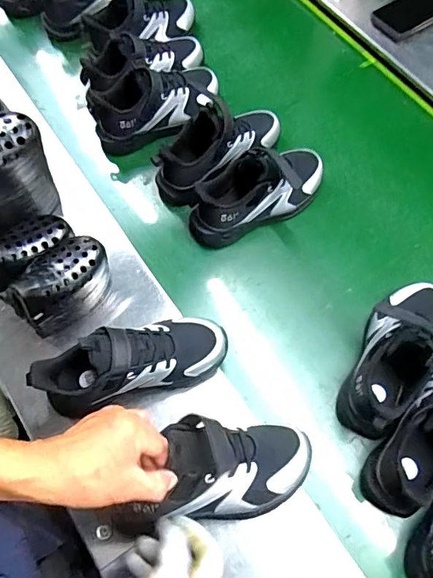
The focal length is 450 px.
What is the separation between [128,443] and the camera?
1.263 feet

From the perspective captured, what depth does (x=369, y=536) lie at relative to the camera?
536mm

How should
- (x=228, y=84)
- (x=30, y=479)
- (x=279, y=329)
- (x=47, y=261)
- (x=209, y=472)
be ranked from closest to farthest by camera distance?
(x=30, y=479)
(x=209, y=472)
(x=47, y=261)
(x=279, y=329)
(x=228, y=84)

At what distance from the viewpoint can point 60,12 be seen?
0.823 meters

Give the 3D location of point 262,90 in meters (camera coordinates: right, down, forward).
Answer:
(0.080, -0.346, 0.781)

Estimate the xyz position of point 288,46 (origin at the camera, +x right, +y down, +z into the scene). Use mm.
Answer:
(135, -453, 836)

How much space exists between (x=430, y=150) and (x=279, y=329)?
41.4 centimetres

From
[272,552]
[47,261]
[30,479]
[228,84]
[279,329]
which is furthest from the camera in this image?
[228,84]

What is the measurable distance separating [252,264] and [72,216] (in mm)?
281

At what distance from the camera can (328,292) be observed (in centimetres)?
64.5

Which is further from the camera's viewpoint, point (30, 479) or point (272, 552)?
point (272, 552)

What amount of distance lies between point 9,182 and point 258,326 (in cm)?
38.0

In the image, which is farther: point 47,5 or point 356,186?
point 47,5

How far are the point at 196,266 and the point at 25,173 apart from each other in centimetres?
26.4

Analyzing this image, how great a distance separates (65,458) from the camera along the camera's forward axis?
36.5 centimetres

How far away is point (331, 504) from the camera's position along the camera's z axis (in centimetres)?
53.8

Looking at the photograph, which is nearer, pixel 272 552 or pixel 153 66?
pixel 272 552

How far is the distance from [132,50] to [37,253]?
36.6cm

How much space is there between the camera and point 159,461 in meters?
0.426

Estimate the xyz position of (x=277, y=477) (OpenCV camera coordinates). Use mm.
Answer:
(65, 199, 469)

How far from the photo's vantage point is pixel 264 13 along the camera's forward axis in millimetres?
859

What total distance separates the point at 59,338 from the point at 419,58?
77.2 cm

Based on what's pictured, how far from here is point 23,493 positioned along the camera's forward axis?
34.9 cm
